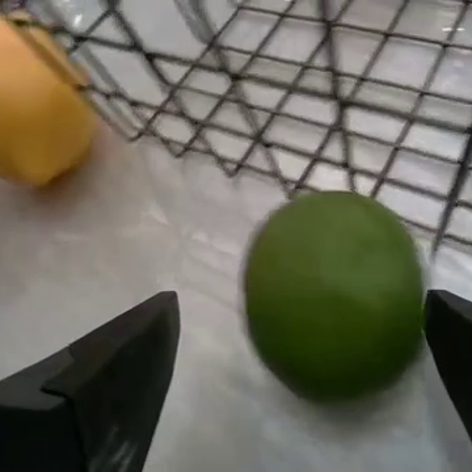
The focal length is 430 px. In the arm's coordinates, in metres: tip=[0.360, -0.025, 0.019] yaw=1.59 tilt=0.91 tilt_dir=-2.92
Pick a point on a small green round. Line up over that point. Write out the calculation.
Small green round: pixel (334, 308)
Where the gripper would land: (304, 310)
Error right in the picture ≈ 0.008 m
Error up in the picture ≈ -0.003 m
Picture right, in the arm's axes = (cos(yaw), sin(yaw)) = (cos(1.59), sin(1.59)) = (-0.019, 1.000)
Picture up, in the arm's axes = (-sin(yaw), cos(yaw)) = (-1.000, -0.019)
Move = error right × picture right + error up × picture up = 0.008 × (-0.019, 1.000) + (-0.003) × (-1.000, -0.019) = (0.003, 0.008) m
New position = tip + move = (0.360, -0.025) + (0.003, 0.008) = (0.363, -0.017) m
Length of the move = √(0.003² + 0.008²) = 0.009 m
Lined up to begin with (within 0.02 m)? 0.009 < 0.02, so yes
